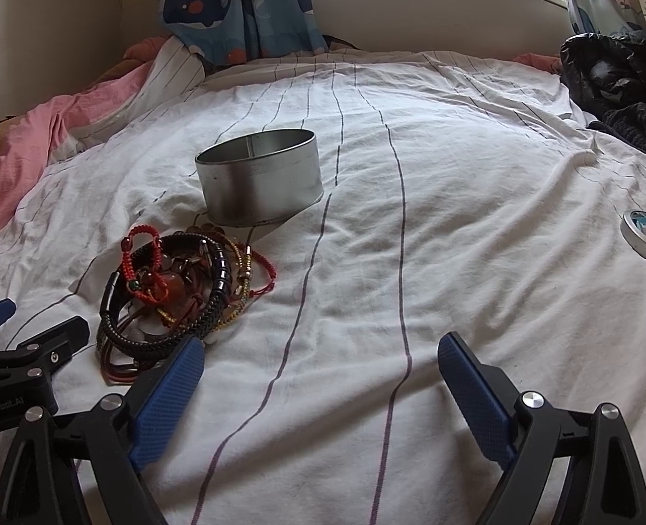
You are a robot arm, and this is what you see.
**What distance is the spot at pixel (168, 210) from the camera at? A rough figure will do.**
About 228 mm

**Of the spot at pixel (324, 284) and the spot at pixel (326, 208), which sits deeper in the scene?**
The spot at pixel (326, 208)

**how far away is the spot at pixel (382, 380) from the camera in this shot
A rough figure will do.**
About 116 mm

**Could you figure out which of the spot at pixel (514, 251) and the spot at pixel (241, 194) is farther away?**
The spot at pixel (241, 194)

**Could you check if the spot at pixel (174, 368) is closer to the camera than 200 mm?**
Yes

